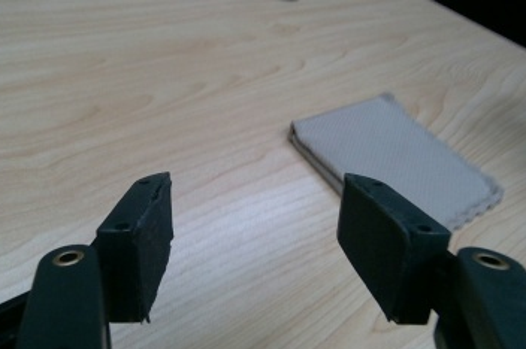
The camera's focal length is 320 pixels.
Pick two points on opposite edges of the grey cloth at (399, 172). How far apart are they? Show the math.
True span ≈ 12.7 cm
Opposite edges: (327, 112), (461, 224)
Span in pixels = √((461 - 327)² + (224 - 112)²) = 175 px
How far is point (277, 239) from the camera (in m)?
0.19
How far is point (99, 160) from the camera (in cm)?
21.2
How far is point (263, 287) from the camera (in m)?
0.17
